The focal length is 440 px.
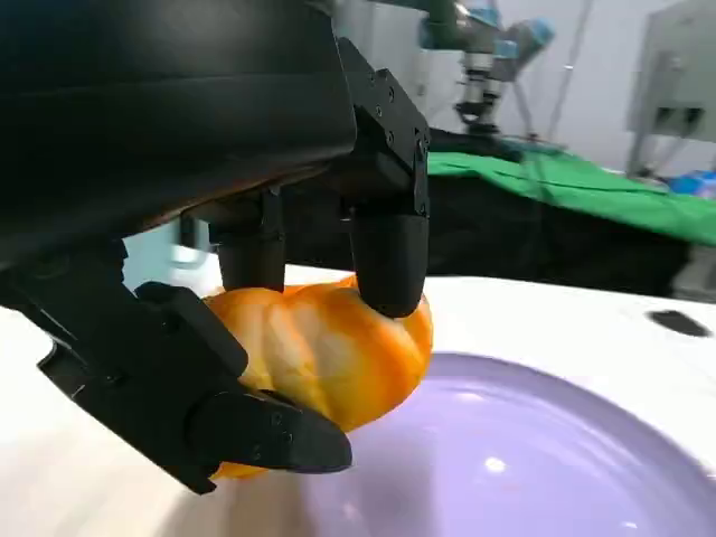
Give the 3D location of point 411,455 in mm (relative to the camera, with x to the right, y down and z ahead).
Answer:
(26, 102, 240)

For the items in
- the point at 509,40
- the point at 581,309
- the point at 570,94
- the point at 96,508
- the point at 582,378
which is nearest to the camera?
the point at 96,508

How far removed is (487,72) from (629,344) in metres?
0.872

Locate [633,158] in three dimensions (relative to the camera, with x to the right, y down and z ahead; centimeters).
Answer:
(76.2, -31.8, 123.4)

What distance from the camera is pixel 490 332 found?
0.408 meters

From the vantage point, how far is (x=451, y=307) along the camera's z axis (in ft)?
1.473

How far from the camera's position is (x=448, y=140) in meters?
1.107

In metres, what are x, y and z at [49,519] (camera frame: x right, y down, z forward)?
(-0.128, 0.102, 0.178)

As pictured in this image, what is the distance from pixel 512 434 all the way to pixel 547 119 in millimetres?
1886

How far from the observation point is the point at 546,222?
0.739 metres

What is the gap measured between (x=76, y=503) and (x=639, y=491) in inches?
10.76

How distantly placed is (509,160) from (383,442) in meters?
0.901

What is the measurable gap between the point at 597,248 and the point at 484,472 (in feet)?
2.049

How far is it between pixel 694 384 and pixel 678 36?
1.171 m

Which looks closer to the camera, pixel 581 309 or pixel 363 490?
pixel 363 490

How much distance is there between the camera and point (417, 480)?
22.5 cm

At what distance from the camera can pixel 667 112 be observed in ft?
3.810

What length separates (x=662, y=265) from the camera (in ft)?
2.440

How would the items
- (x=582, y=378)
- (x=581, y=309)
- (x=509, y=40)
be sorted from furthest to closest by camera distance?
(x=509, y=40) > (x=581, y=309) > (x=582, y=378)

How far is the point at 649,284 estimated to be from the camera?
0.756 m

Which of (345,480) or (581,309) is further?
(581,309)

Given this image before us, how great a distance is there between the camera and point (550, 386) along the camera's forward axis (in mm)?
291

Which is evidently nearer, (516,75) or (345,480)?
(345,480)
